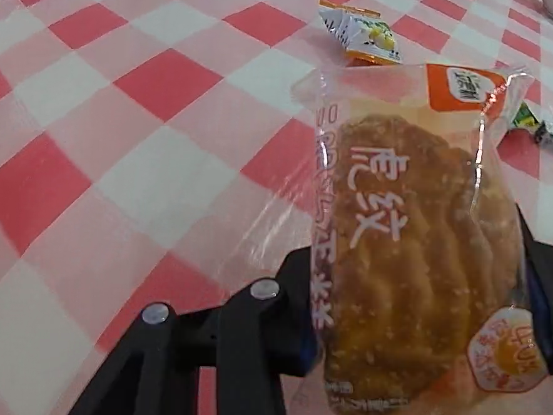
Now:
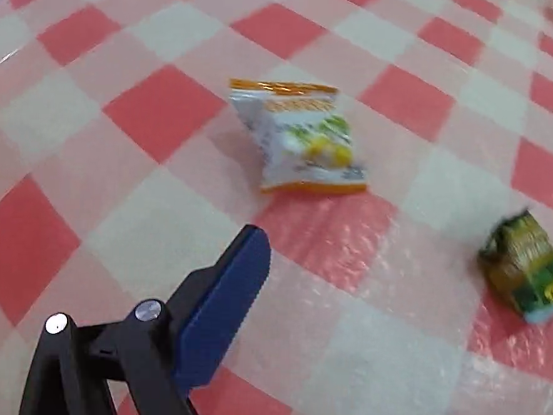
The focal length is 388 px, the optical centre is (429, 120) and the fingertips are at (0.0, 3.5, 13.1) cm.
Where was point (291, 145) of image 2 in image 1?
[364, 26]
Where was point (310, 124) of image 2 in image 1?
[370, 22]
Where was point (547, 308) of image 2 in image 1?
[523, 133]
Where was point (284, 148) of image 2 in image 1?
[359, 28]
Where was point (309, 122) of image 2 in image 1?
[369, 21]
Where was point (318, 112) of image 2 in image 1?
[373, 18]
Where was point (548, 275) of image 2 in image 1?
[521, 114]
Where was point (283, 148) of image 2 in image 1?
[359, 28]
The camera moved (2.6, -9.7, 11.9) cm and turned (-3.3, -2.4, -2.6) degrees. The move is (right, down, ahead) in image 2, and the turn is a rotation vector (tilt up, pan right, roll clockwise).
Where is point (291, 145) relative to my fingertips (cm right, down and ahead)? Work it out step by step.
Match in image 1: (364, 26)
Lens distortion: small
Without the rotation = (364, 26) rotated by (3.3, 2.4, 2.6) degrees = (385, 0)
Disparity in y = 0 − 145 = -145 px
Pixels from centre = 0 − 120 = -120 px
Depth = (focal length × move down − pixels from centre × move ahead) / disparity = (388 × (-9.7) − (-120) × 11.9) / (-145) = (-3763.6 − (-1428)) / (-145) = -2335.6 / (-145) = 16.1 cm
Right of the camera ≈ -6.0 cm
Down from the camera ≈ 1.1 cm
From the fingertips = (right, down, depth) − fingertips = (-6.0, 1.1, 16.1) − (0.0, 3.5, 13.1) = (-6.0, -2.4, 3.0) cm
Between the fingers? no
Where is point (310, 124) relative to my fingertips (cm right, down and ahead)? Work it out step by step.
Match in image 1: (370, 22)
Lens distortion: small
Without the rotation = (370, 22) rotated by (3.3, 2.4, 2.6) degrees = (391, -4)
Disparity in y = -4 − 124 = -128 px
Pixels from centre = -4 − 120 = -124 px
Depth = (focal length × move down − pixels from centre × move ahead) / disparity = (388 × (-9.7) − (-124) × 11.9) / (-128) = (-3763.6 − (-1475.6)) / (-128) = -2288 / (-128) = 17.9 cm
Right of the camera ≈ -5.7 cm
Down from the camera ≈ 0.2 cm
From the fingertips = (right, down, depth) − fingertips = (-5.7, 0.2, 17.9) − (0.0, 3.5, 13.1) = (-5.7, -3.3, 4.8) cm
Between the fingers? no
